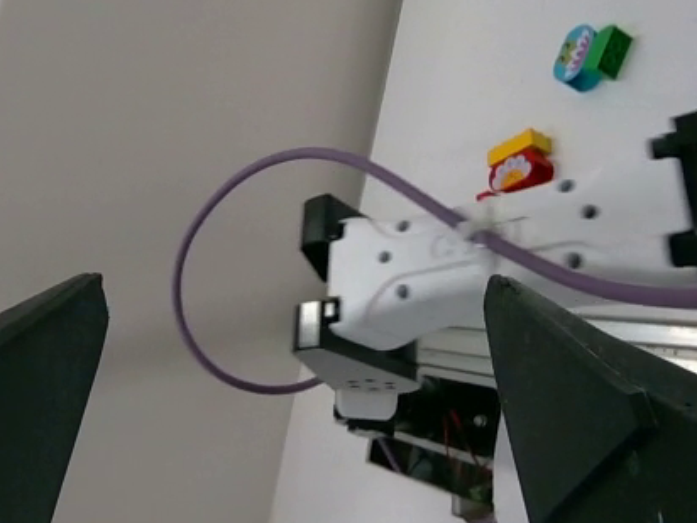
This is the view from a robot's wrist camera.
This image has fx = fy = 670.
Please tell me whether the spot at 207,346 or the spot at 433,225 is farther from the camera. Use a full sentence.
Of the spot at 207,346 and the spot at 433,225, the camera is farther from the spot at 207,346.
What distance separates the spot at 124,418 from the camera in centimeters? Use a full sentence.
Measured from the camera, the spot at 124,418 is 87.5 cm away.
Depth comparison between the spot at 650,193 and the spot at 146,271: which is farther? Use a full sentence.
Checking the spot at 650,193 against the spot at 146,271, the farther from the camera turns out to be the spot at 146,271.
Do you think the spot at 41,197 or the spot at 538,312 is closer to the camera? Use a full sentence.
Measured from the camera, the closer of the spot at 41,197 and the spot at 538,312 is the spot at 538,312.
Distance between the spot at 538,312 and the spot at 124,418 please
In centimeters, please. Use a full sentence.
As the crow flies, the spot at 538,312 to the spot at 124,418 is 84.8 cm.
